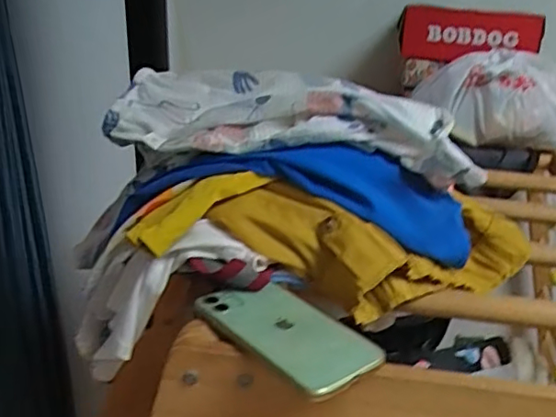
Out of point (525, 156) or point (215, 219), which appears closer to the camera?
point (215, 219)

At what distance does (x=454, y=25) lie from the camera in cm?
125.5

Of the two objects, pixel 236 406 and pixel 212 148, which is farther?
pixel 212 148

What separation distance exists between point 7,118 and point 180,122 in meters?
0.68

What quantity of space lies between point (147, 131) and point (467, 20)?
0.93m

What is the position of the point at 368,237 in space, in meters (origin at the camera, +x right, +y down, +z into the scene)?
(0.078, 0.025, 0.482)

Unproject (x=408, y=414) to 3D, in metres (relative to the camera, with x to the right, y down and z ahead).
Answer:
(0.095, 0.150, 0.409)

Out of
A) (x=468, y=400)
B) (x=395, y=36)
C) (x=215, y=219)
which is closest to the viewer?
(x=468, y=400)

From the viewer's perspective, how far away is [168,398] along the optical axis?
17.32 inches

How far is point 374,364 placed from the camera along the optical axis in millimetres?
404

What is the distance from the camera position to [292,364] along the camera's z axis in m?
0.42

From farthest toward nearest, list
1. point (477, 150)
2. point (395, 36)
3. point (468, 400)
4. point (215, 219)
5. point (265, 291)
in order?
1. point (395, 36)
2. point (477, 150)
3. point (215, 219)
4. point (265, 291)
5. point (468, 400)

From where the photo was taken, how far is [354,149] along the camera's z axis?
553 mm

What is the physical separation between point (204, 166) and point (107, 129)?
5.20 inches

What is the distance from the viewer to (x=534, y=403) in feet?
1.27

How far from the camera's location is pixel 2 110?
3.724 ft

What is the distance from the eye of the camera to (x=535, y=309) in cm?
52.6

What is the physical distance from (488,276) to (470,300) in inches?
3.08

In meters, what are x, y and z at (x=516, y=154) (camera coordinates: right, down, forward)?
(0.448, -0.101, 1.041)

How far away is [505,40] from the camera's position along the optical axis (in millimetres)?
1188

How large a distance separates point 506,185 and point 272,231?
1.822 ft

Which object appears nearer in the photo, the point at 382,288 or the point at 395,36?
the point at 382,288

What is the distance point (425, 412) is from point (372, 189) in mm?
215
